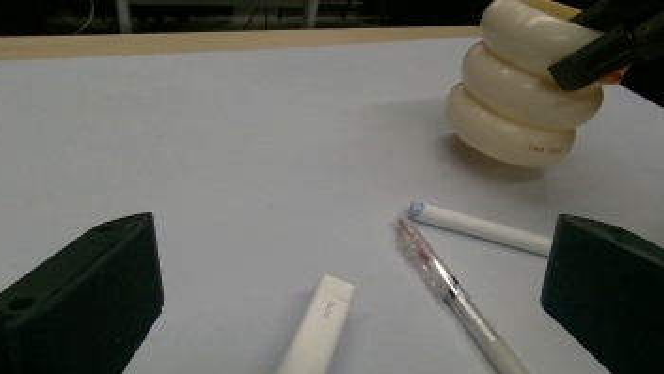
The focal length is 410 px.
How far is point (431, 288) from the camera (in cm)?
23.9
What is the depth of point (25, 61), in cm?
33.3
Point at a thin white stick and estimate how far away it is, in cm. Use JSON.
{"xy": [426, 213], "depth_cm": 27.2}
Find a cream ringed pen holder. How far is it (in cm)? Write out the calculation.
Pixel: (514, 117)
Edges: (464, 56), (597, 109)
Size in pixels = √((597 - 464)² + (109 - 56)²) = 143 px
Physical size ≈ 9.7 cm
Depth = focal length · physical size / size in pixels = 410 · 9.7 / 143 = 27.8 cm
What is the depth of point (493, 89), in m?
0.281
